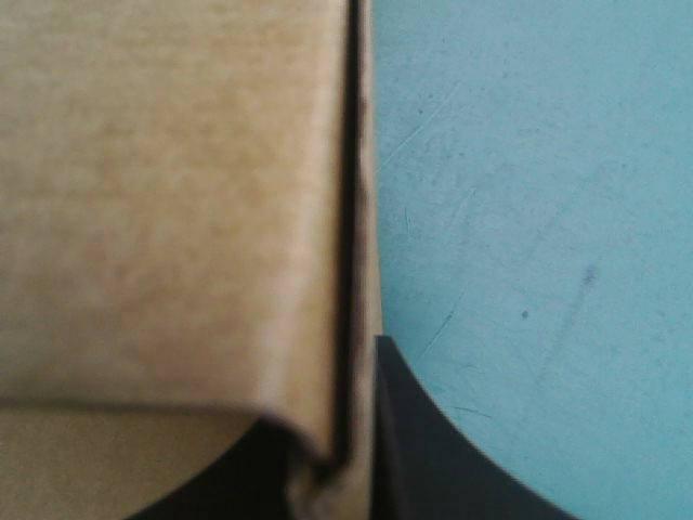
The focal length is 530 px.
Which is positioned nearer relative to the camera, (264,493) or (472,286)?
(264,493)

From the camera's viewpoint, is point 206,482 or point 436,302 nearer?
point 206,482

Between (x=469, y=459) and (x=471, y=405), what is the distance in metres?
0.205

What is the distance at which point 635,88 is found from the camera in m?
0.273

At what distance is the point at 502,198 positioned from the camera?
27.2 cm

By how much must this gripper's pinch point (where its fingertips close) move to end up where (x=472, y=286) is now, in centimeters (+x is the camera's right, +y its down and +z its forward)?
(6.3, -0.6, 14.7)

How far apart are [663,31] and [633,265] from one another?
0.395 feet

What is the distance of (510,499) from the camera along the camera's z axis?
0.063 m

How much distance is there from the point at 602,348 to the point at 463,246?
3.28 inches

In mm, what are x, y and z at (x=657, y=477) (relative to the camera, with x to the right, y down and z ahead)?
(151, 117, 261)

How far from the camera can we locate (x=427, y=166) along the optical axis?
27.4cm

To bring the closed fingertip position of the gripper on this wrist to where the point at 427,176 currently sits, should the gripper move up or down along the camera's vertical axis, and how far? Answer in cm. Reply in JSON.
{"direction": "up", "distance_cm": 6.2}

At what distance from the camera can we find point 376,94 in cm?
27.7

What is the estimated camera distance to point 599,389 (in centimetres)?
26.4

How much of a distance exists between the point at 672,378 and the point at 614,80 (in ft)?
0.494

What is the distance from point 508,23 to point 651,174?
10.5 cm

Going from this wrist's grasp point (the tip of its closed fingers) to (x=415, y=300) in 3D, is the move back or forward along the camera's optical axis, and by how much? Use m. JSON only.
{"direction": "forward", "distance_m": 0.148}

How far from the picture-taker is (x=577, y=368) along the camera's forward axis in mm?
265

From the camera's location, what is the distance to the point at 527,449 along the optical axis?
0.264 m

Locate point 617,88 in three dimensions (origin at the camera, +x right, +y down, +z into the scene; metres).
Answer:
(0.138, -0.074, 0.273)

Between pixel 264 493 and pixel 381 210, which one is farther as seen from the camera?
pixel 381 210

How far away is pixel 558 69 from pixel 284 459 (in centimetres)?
25.9

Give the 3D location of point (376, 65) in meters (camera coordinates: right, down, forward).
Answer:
(0.016, -0.088, 0.278)

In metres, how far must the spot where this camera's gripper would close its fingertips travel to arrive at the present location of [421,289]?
0.152

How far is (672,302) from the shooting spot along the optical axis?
0.266 metres
